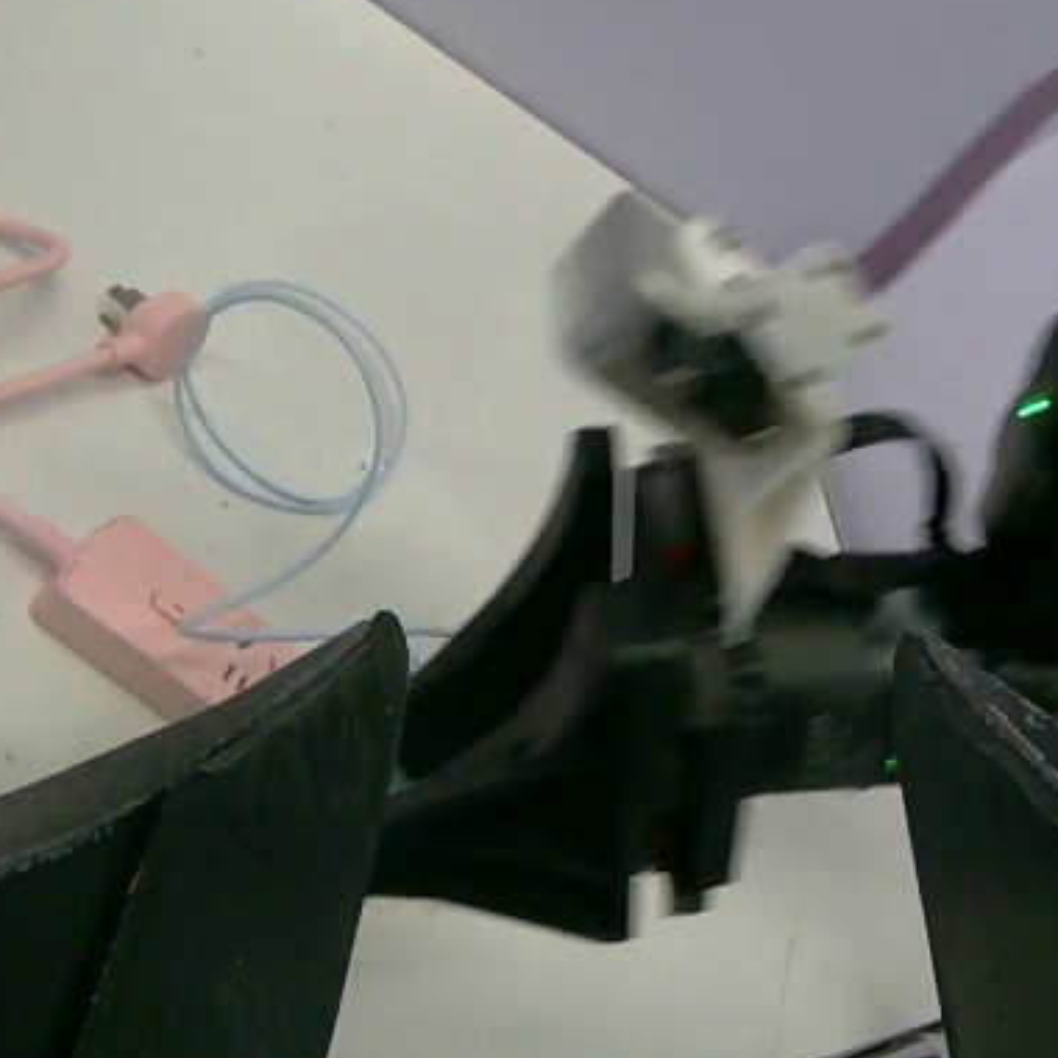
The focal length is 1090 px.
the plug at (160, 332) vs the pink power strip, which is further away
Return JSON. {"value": "plug"}
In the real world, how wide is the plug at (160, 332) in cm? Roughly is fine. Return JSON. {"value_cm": 4}
